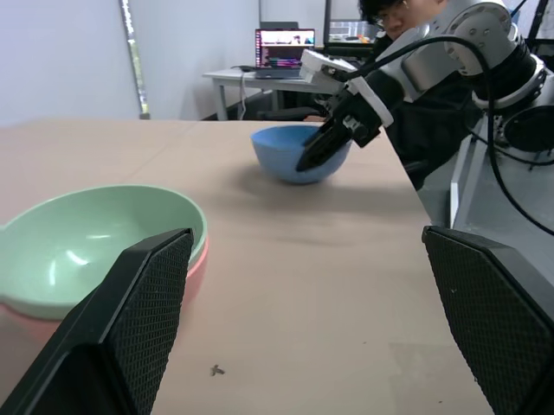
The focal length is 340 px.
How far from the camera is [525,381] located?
0.06m

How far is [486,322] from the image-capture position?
0.235 feet

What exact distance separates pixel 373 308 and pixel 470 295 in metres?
0.18

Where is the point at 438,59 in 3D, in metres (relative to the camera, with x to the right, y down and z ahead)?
(0.163, -0.152, 0.341)

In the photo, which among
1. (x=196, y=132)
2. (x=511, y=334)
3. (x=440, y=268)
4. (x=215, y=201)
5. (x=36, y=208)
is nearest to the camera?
(x=511, y=334)

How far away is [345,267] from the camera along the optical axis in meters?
0.30

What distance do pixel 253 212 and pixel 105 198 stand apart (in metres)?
0.15

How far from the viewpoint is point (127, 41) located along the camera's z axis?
3.556ft

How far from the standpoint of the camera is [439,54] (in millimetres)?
339

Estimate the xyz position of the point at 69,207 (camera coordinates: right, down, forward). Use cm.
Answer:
(-16.8, -0.1, 27.4)

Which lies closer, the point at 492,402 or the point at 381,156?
the point at 492,402

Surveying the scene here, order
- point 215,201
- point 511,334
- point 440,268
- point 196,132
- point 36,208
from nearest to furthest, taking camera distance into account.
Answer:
point 511,334 → point 440,268 → point 36,208 → point 215,201 → point 196,132

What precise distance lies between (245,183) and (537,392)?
410 mm

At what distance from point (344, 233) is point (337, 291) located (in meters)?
0.09

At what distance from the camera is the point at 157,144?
0.63m

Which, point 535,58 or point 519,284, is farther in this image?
point 535,58

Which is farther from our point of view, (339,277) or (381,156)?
(381,156)

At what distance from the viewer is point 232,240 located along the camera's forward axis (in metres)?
0.34

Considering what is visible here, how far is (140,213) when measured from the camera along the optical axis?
0.29 meters

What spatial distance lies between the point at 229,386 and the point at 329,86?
1.022ft

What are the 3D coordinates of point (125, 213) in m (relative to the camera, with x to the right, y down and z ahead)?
(-0.130, 0.004, 0.294)

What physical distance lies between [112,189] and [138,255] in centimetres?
24.2

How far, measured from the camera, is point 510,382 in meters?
0.07
